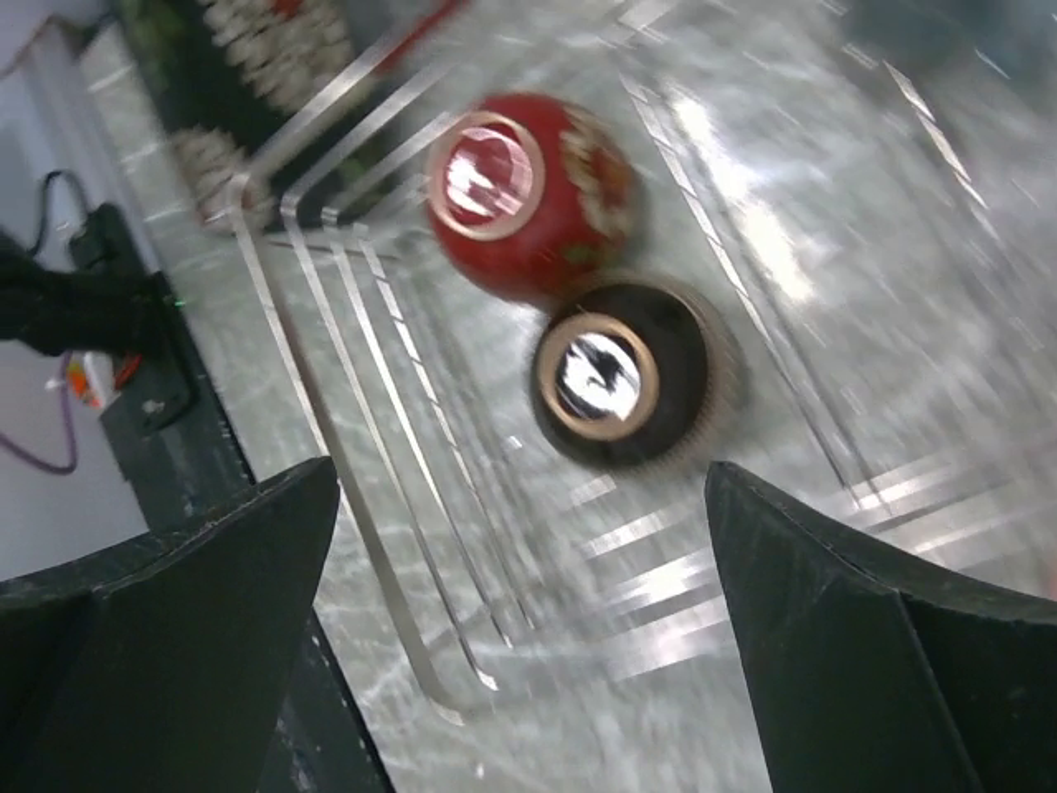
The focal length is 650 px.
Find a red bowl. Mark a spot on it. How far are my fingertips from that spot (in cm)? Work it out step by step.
Where the fingertips would meet: pixel (517, 473), depth ≈ 14.9 cm
Red bowl: pixel (530, 210), depth ≈ 30.8 cm
Ahead = object depth - fingertip depth = 30.8 - 14.9 = 15.9 cm
Right of the fingertips ≈ 0.1 cm
Down from the fingertips ≈ -10.5 cm
Distance = √(ahead² + right² + down²) = √(15.9² + 0.1² + (-10.5)²) = 19.1 cm
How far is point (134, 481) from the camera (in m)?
0.549
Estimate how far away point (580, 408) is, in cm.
30.1
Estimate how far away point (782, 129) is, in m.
0.349
